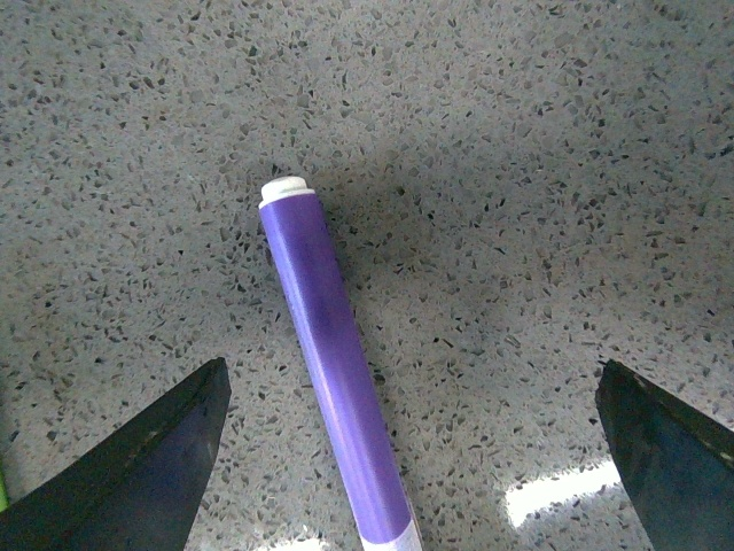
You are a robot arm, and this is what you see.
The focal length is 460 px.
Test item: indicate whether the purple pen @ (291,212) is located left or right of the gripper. I'd say left.
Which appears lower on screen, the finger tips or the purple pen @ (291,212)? The finger tips are lower in the picture.
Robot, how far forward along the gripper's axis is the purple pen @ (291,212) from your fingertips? Something like 29 mm.
